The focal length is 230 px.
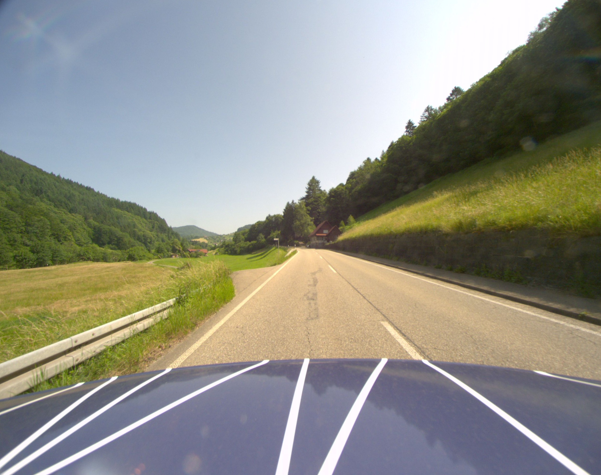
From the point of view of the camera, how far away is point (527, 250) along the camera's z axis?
703 centimetres

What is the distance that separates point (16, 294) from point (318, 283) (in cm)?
5933

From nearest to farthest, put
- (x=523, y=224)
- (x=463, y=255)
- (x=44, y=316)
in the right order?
(x=523, y=224) < (x=463, y=255) < (x=44, y=316)

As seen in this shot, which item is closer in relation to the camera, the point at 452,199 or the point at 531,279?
the point at 531,279

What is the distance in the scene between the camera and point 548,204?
700cm

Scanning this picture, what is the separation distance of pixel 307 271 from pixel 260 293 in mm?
5697

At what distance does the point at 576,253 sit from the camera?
5714mm

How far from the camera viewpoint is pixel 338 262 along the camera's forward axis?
1929 centimetres

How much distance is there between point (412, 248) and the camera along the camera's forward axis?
15082mm

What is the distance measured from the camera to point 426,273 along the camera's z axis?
10.9 meters

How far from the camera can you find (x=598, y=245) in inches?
207

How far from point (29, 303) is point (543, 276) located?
5665cm

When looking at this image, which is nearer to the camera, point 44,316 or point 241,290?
point 241,290

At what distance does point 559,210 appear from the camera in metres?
6.73

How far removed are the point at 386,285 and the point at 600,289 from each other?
201 inches

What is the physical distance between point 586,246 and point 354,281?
6567 mm

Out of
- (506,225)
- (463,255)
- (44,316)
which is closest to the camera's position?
(506,225)

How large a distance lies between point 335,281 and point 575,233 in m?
7.28

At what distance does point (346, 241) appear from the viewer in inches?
1661

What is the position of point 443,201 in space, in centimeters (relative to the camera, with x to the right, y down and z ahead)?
(1400, -348, 2212)

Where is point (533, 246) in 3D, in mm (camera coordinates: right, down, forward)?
(7183, 286, 6845)

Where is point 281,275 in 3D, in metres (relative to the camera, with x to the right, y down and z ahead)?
(-0.94, 2.01, 11.91)

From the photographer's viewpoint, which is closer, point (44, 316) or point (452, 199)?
point (452, 199)
